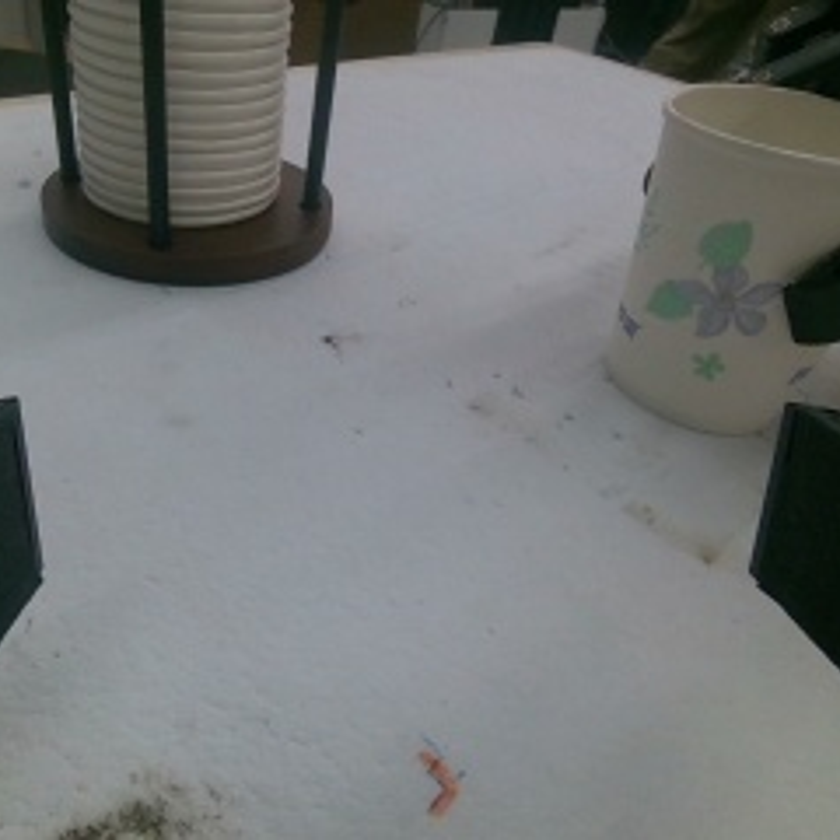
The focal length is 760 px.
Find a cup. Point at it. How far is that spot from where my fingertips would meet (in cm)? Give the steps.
Where the fingertips would meet: pixel (395, 462), depth ≈ 11.2 cm
Cup: pixel (785, 166), depth ≈ 17.2 cm
Ahead = object depth − fingertip depth = 17.2 − 11.2 = 6.0 cm
Right of the fingertips ≈ 9.5 cm
Down from the fingertips ≈ -6.4 cm
Distance = √(ahead² + right² + down²) = √(6.0² + 9.5² + (-6.4)²) = 12.9 cm
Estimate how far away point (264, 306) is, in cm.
24.5
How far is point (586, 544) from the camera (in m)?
0.17
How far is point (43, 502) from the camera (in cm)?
16.4
